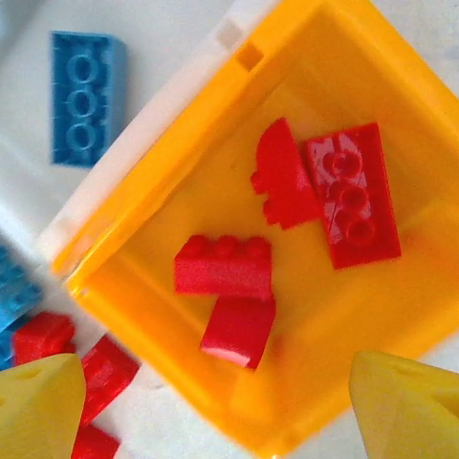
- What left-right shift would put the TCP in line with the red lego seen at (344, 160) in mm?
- 60 mm right
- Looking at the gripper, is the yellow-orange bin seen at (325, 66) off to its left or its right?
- right
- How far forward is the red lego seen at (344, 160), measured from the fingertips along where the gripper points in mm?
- about 101 mm
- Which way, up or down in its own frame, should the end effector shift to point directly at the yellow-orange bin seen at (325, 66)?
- up
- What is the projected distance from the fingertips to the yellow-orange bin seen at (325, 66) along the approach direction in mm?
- about 105 mm
